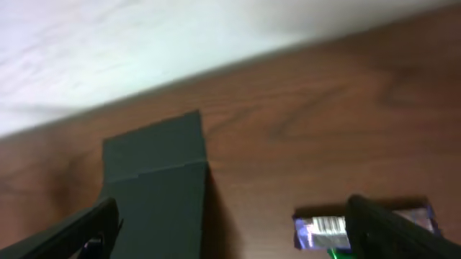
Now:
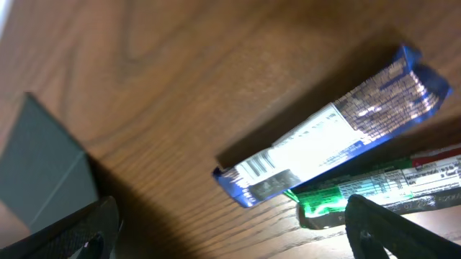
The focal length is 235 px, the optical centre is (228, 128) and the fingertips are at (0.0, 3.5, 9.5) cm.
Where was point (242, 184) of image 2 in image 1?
[310, 230]
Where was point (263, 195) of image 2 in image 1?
[319, 244]
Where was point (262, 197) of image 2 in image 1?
[317, 245]
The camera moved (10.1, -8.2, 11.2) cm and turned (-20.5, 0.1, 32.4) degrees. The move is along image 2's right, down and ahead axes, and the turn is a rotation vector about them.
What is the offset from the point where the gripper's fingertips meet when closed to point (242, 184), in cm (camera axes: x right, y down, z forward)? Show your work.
In image 1: (310, 230)
Lens distortion: small
With the camera's turn undone = (310, 230) rotated by (20.5, -0.1, -32.4) degrees = (323, 89)
Shift in y = 89 − 184 = -95 px
Pixels from centre = 89 − 128 = -39 px
Depth = (focal length × move down − pixels from centre × move ahead) ÷ shift = (235 × (-8.2) − (-39) × 11.2) ÷ (-95) = (-1927 − (-436.8)) ÷ (-95) = -1490.2 ÷ (-95) = 15.7 cm
Right of the camera = (x − centre x) × depth ÷ focal length = (242 − 228) × 15.7 ÷ 235 = 0.9 cm
Down from the camera = (y − centre y) × depth ÷ focal length = (184 − 128) × 15.7 ÷ 235 = 3.7 cm
From the fingertips = (right, down, depth) − fingertips = (0.9, 3.7, 15.7) − (0.0, 3.5, 9.5) = (0.9, 0.2, 6.2) cm
Is that point where the fingertips would close? no
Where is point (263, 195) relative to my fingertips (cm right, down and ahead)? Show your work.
In image 1: (319, 244)
Lens distortion: small
With the camera's turn undone = (319, 244) rotated by (20.5, -0.1, -32.4) degrees = (335, 96)
Shift in y = 96 − 195 = -99 px
Pixels from centre = 96 − 128 = -32 px
Depth = (focal length × move down − pixels from centre × move ahead) ÷ shift = (235 × (-8.2) − (-32) × 11.2) ÷ (-99) = (-1927 − (-358.4)) ÷ (-99) = -1568.6 ÷ (-99) = 15.8 cm
Right of the camera = (x − centre x) × depth ÷ focal length = (263 − 228) × 15.8 ÷ 235 = 2.4 cm
Down from the camera = (y − centre y) × depth ÷ focal length = (195 − 128) × 15.8 ÷ 235 = 4.5 cm
From the fingertips = (right, down, depth) − fingertips = (2.4, 4.5, 15.8) − (0.0, 3.5, 9.5) = (2.4, 1.0, 6.3) cm
Is that point where the fingertips would close? no
